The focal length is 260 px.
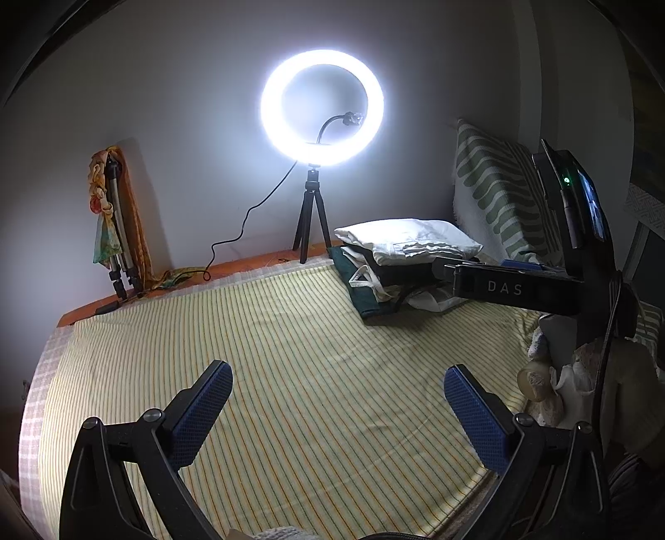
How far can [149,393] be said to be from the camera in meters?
0.26

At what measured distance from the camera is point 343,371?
32.2 cm

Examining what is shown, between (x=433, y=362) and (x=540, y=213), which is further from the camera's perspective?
(x=540, y=213)

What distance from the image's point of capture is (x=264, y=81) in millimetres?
389

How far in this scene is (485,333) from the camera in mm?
373

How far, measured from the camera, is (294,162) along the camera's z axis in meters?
0.52

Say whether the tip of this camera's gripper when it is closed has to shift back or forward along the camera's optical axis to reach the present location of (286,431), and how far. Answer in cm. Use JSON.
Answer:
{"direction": "forward", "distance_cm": 11.4}

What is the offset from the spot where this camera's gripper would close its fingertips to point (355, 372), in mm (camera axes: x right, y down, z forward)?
(26, 76, 189)

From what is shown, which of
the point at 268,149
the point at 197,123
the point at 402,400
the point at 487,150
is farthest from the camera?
the point at 487,150

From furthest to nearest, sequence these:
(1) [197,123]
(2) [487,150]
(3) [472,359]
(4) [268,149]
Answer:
(2) [487,150] > (4) [268,149] > (1) [197,123] > (3) [472,359]

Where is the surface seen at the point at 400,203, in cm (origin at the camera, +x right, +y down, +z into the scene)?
(18.8, -24.6, 70.7)

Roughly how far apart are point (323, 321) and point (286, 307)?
0.242 ft

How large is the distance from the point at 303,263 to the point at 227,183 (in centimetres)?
24.7

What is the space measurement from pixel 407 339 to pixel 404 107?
606 mm

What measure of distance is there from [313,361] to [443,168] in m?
0.72

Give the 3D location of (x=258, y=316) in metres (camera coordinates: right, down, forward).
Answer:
(-0.127, 0.048, 0.408)

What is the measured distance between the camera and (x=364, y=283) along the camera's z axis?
410 millimetres

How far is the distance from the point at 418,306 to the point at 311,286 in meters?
0.20

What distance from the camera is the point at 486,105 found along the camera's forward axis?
0.65 meters

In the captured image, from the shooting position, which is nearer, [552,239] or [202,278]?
[202,278]

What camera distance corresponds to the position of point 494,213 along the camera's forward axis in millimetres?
648

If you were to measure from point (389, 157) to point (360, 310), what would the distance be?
0.45 m

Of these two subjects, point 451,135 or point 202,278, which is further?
point 451,135

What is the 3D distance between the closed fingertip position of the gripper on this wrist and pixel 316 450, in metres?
0.17

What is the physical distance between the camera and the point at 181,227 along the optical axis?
0.48 metres

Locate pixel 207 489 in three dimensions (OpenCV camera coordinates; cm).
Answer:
(-12.9, 20.3, 17.2)

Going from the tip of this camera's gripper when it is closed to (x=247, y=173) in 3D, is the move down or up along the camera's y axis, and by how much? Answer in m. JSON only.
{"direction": "up", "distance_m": 0.280}
